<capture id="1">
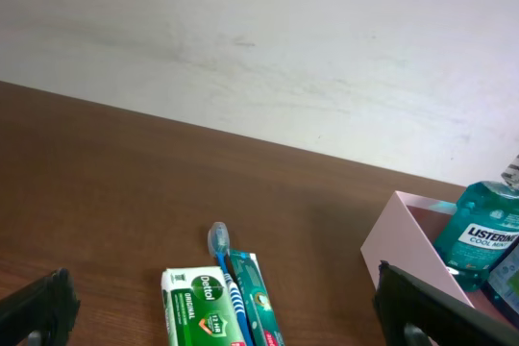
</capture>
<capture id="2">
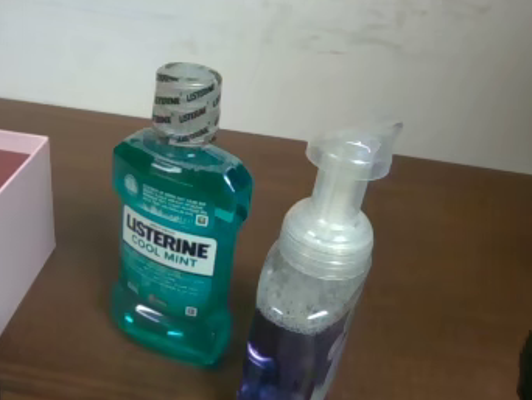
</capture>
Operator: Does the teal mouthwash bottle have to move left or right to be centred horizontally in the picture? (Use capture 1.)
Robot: left
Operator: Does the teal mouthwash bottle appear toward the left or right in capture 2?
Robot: left
